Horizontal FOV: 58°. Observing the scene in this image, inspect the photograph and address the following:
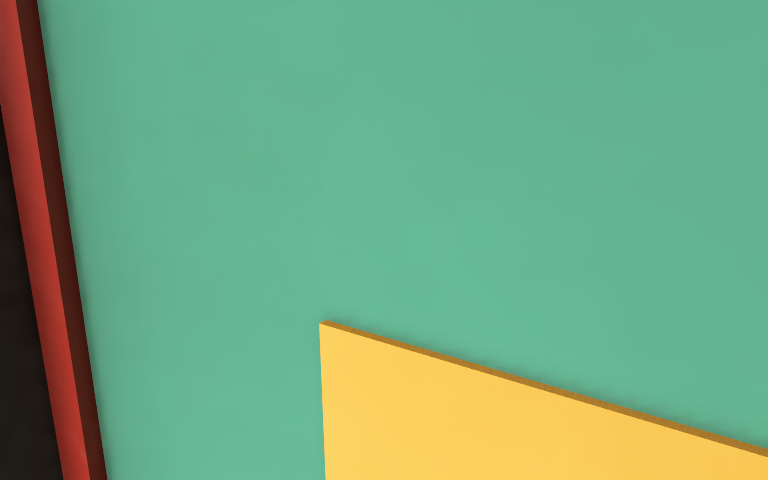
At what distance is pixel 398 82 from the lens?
0.216 metres

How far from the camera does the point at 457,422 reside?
230 mm

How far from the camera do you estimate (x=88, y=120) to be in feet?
1.051

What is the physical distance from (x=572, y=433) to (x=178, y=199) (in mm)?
185

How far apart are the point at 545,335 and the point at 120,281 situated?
220 mm

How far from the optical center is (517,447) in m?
0.218

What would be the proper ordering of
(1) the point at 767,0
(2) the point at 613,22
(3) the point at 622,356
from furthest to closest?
1. (3) the point at 622,356
2. (2) the point at 613,22
3. (1) the point at 767,0

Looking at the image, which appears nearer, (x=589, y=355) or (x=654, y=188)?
(x=654, y=188)

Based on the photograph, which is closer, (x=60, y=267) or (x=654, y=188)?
(x=654, y=188)

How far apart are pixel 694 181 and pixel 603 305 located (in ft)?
0.139

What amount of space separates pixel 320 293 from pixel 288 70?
0.081 metres

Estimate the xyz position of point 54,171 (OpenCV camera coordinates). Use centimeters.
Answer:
(-16.2, -3.4, 34.1)

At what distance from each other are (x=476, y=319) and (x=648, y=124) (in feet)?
0.263

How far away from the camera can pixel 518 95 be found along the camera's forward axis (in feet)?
0.636

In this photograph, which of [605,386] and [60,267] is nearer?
[605,386]

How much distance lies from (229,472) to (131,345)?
81mm

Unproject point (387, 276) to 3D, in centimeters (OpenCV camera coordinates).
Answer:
(0.1, 1.3, 23.8)

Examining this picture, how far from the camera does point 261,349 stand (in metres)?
0.287

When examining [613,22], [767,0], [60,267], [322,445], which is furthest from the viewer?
[60,267]

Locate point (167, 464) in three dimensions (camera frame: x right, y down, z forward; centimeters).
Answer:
(-11.0, 11.4, 35.3)

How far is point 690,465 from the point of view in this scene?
186 mm

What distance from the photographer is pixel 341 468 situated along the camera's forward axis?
0.269 metres

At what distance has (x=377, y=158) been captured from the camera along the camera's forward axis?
22.8 centimetres
